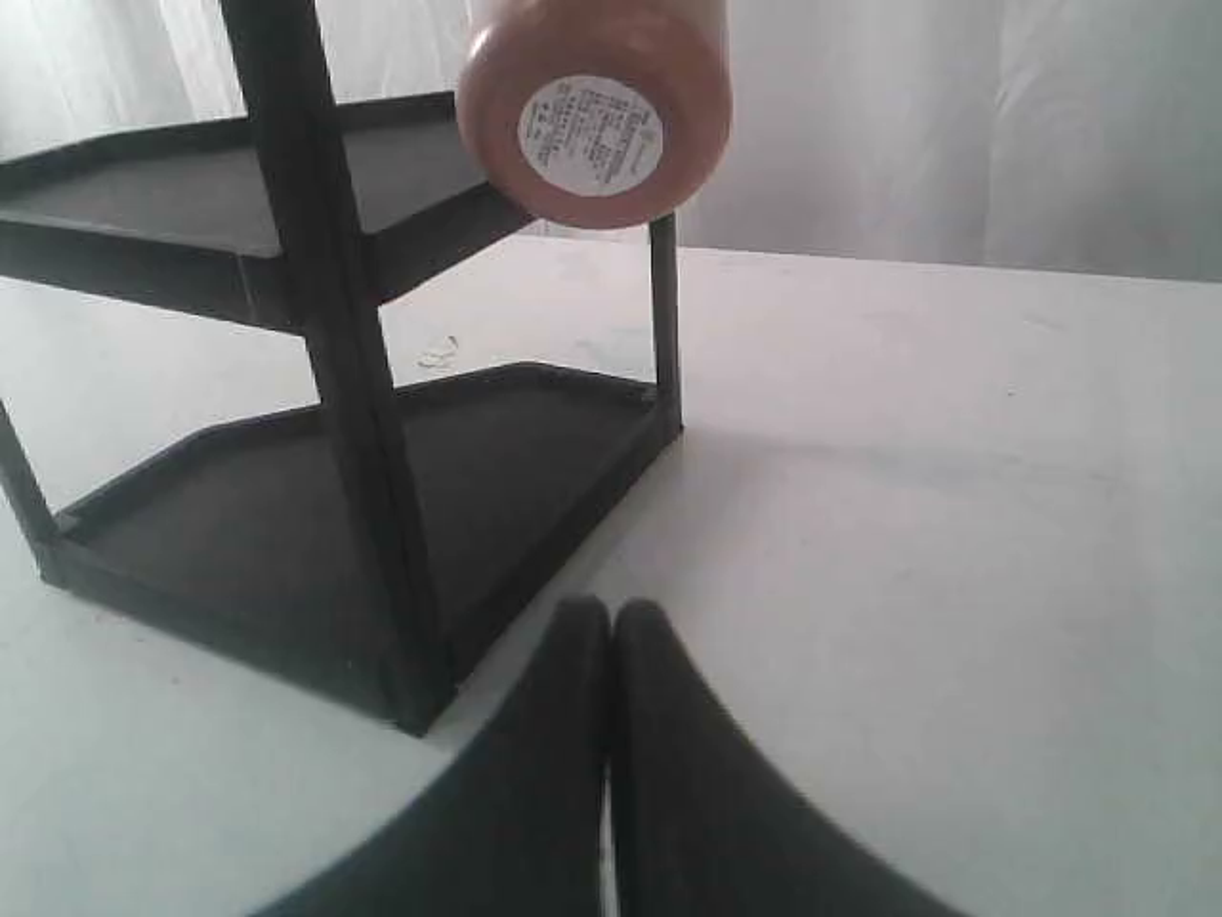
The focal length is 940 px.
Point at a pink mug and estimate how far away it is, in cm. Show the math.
Position in the image: (594, 107)
Opposite edges: (459, 114), (730, 114)
Apparent span = 730 - 459 = 271 px
True span ≈ 8.3 cm
Distance = focal length × true span / apparent span = 940 × 8.3 / 271 = 28.8 cm
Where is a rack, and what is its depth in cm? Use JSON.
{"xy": [323, 383], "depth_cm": 28.0}
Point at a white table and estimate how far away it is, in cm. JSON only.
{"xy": [957, 497], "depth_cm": 45.4}
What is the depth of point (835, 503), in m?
0.457
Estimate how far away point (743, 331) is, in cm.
64.4
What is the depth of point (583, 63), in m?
0.271
